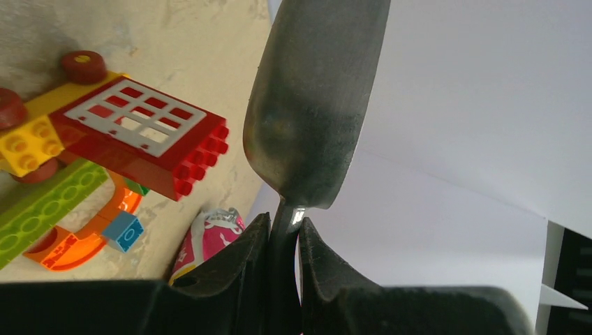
- Is the point at x=447, y=259 nearer the camera than the point at x=553, y=61, or is it the reverse?
- The point at x=553, y=61 sits closer.
- Which sits closer to the camera, the point at x=26, y=226 or the point at x=576, y=131, in this frame?
- the point at x=26, y=226
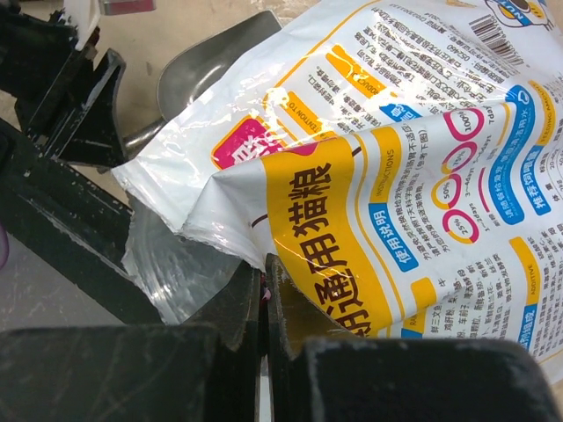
- Is the point at x=47, y=399 nearer the camera than the point at x=476, y=230, or is it the reverse?
- The point at x=47, y=399 sits closer.
- Which sits closer to the camera, the point at x=102, y=179 or the point at x=527, y=134, in this frame?
- the point at x=527, y=134
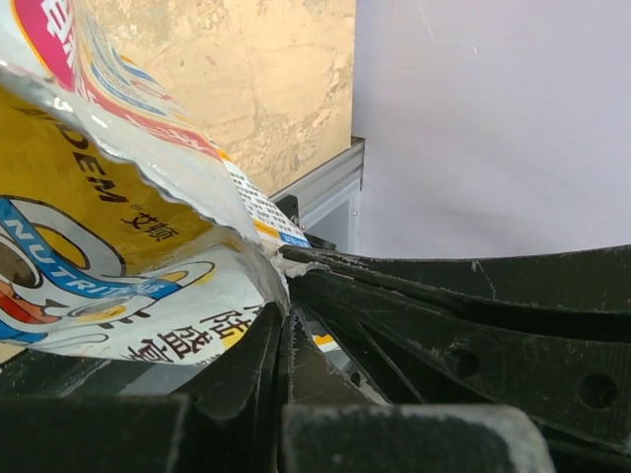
- Is the point at x=565, y=338 nearer the camera than the point at x=133, y=31, or is it the reverse?
- The point at x=565, y=338 sits closer.
- Which sits closer to the camera, the point at x=543, y=157 or the point at x=404, y=391, in this frame?
- the point at x=404, y=391
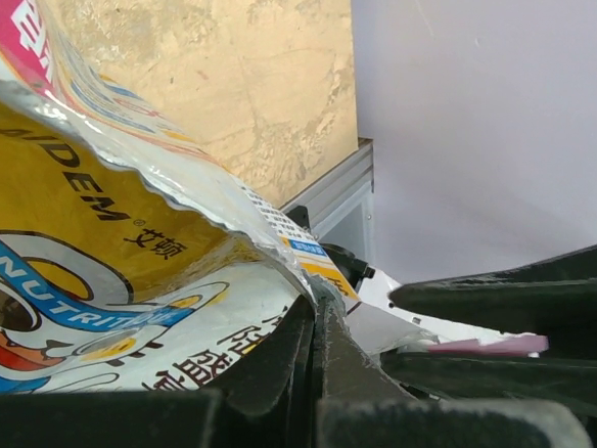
- Is the point at x=216, y=58 nearer the camera than the point at x=367, y=398, or is it the reverse?
- The point at x=367, y=398 sits closer.
- Which sits closer to the camera, the point at x=548, y=235 or the point at x=339, y=348, in this frame?
- the point at x=339, y=348
